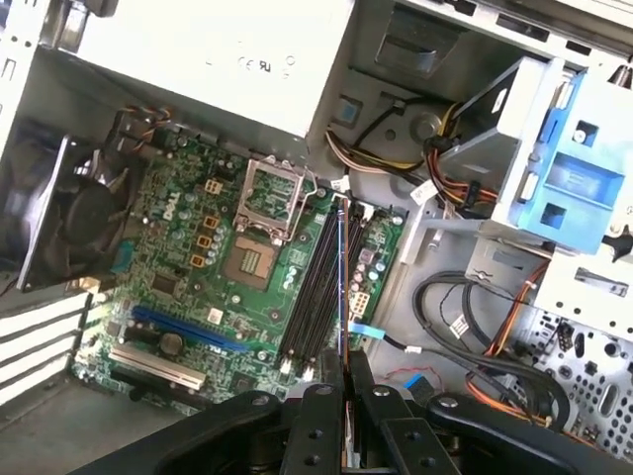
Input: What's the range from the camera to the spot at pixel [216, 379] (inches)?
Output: That's 14.2 in.
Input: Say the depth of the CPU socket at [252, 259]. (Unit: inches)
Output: The CPU socket at [252, 259] sits about 13.9 in away.
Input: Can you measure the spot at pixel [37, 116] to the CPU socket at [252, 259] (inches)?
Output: approx 7.5 in
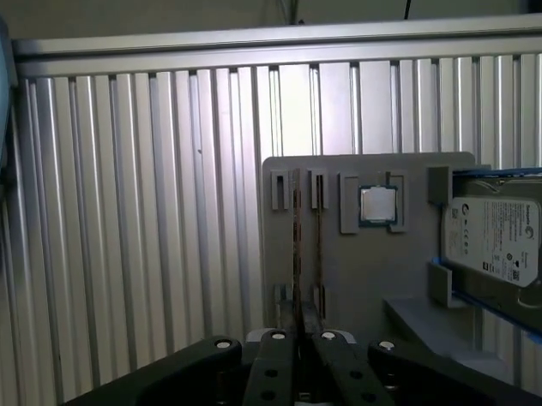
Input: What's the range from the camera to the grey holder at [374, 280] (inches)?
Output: That's 13.0 in.
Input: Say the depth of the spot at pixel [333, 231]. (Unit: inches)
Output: The spot at pixel [333, 231] sits about 12.9 in away.
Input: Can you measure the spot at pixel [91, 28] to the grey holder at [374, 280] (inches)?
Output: approx 14.7 in
